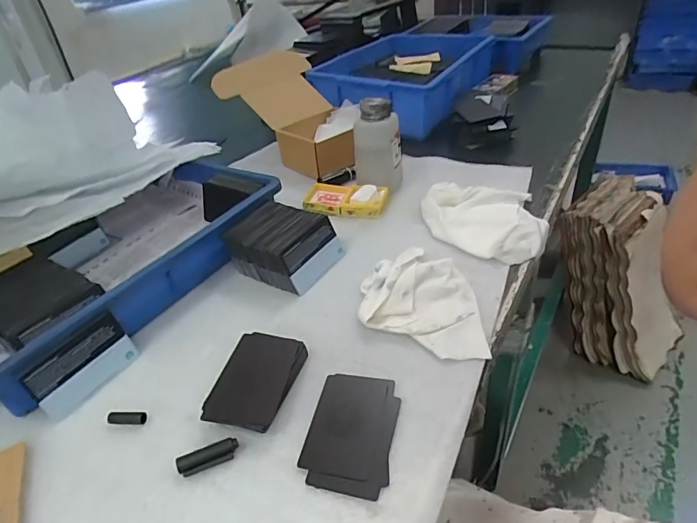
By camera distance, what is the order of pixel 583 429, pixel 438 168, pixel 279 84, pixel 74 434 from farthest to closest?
pixel 583 429, pixel 279 84, pixel 438 168, pixel 74 434

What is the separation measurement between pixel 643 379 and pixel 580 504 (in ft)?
1.32

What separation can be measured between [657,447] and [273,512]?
3.782 feet

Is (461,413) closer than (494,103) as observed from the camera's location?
Yes

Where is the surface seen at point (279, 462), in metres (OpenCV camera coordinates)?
(-0.052, 0.150, 0.342)

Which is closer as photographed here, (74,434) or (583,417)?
(74,434)

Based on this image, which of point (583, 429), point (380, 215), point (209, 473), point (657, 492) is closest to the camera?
point (209, 473)

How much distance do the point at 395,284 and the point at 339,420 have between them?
0.477 ft

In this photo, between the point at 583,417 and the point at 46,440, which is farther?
the point at 583,417

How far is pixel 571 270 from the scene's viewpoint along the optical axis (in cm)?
120.9

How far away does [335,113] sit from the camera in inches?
29.90

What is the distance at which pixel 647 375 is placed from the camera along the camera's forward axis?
1235 mm

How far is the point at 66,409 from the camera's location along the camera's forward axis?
401 mm

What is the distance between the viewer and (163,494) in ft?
1.08

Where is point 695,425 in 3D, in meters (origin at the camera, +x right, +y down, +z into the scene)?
(0.849, 0.402, 1.126)

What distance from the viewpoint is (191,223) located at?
61.8 cm

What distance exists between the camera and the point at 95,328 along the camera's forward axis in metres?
0.41

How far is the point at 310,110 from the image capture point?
2.566 feet

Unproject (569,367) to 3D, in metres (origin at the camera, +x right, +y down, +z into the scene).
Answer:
(0.621, 0.299, 1.295)

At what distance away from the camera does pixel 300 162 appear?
2.337 ft

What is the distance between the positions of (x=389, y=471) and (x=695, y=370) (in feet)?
4.28

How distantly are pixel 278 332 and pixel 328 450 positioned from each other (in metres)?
0.13

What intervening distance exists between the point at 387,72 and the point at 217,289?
601mm
